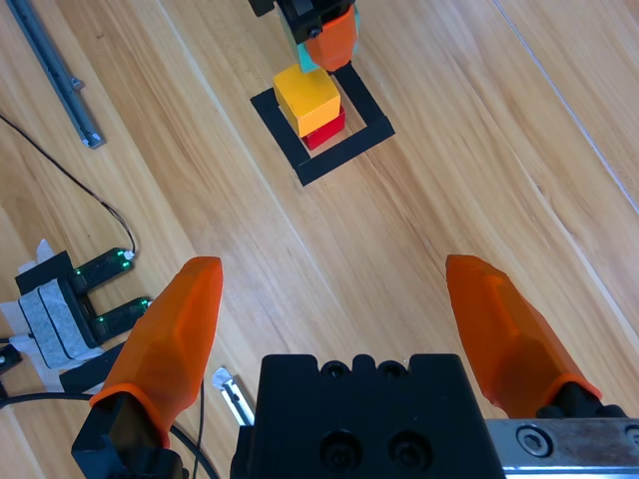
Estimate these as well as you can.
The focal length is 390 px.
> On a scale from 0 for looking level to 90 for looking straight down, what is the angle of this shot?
around 84°
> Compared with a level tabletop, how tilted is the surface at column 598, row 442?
around 52°
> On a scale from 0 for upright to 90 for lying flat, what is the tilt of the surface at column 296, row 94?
around 89°
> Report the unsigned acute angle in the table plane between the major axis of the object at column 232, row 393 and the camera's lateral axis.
around 55°
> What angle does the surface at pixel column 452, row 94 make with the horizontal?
around 0°
